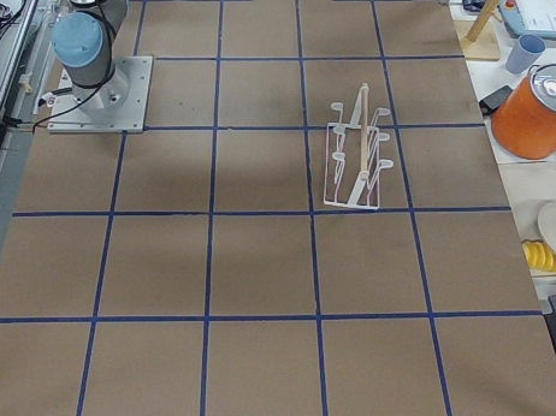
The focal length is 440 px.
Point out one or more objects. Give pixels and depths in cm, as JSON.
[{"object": "orange bucket with lid", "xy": [555, 101], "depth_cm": 105.7}, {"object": "blue-grey cup on desk", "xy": [528, 48], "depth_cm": 130.8}, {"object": "white wire cup rack", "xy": [352, 167], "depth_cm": 112.1}, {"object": "wooden mug tree stand", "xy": [481, 41], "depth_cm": 140.7}, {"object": "black power adapter", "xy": [488, 105], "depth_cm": 126.0}]
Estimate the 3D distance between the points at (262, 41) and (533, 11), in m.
0.899
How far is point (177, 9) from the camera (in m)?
1.396
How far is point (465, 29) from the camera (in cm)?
142.8
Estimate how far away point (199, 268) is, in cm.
99.6
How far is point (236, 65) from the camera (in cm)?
128.7
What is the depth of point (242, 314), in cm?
94.7
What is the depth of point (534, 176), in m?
1.185
